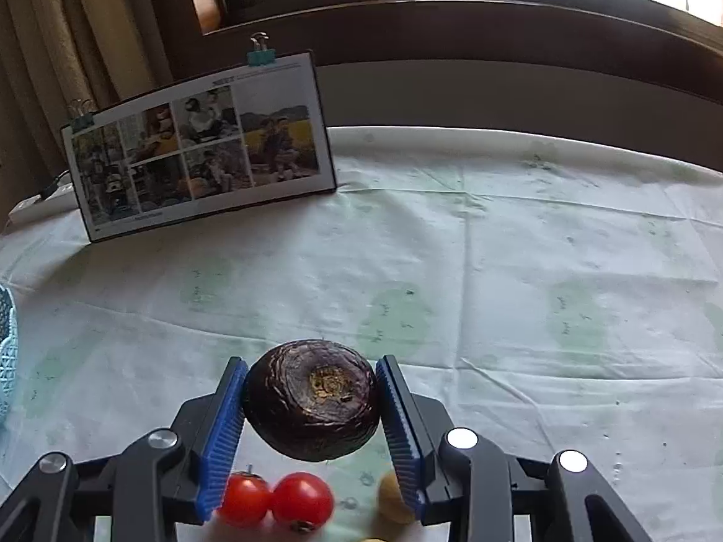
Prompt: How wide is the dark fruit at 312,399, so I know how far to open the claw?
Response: roughly 3.8 cm

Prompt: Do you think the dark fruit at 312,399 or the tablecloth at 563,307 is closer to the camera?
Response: The dark fruit is closest.

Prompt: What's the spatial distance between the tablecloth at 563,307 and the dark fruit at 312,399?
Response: 20.3 cm or so.

